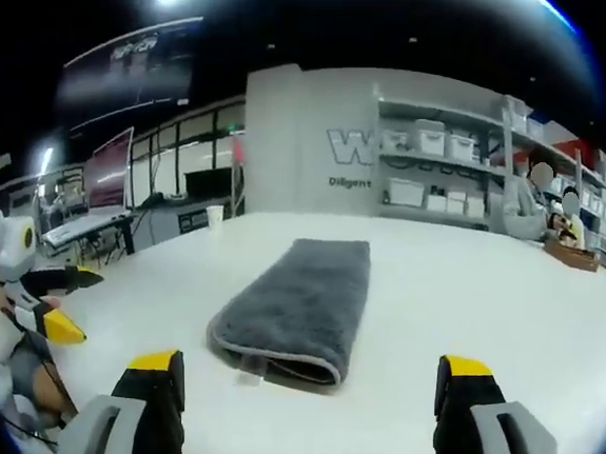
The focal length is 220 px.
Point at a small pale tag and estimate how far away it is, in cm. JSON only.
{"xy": [248, 378], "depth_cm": 19.0}
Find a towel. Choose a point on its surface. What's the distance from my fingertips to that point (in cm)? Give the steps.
Where the fingertips would meet: pixel (322, 346), depth ~ 12.8 cm
Towel: pixel (297, 298), depth ~ 29.0 cm
Ahead = object depth - fingertip depth = 29.0 - 12.8 = 16.2 cm
Right of the fingertips ~ -2.0 cm
Down from the fingertips ~ 0.1 cm
Straight-line distance = sqrt(ahead**2 + right**2 + down**2) = sqrt(16.2**2 + (-2.0)**2 + 0.1**2) = 16.3 cm
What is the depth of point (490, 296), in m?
0.315
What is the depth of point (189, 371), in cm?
18.8
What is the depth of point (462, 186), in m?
2.215
